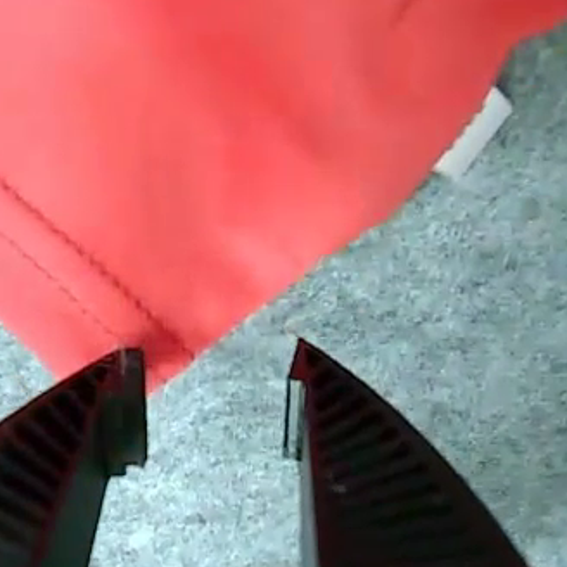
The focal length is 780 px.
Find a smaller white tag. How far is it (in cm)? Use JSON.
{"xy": [472, 135], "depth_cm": 12.9}
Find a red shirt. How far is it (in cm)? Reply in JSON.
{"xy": [159, 64], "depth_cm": 12.1}
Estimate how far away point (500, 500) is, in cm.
18.1
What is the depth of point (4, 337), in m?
0.148
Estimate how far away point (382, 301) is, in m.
0.147
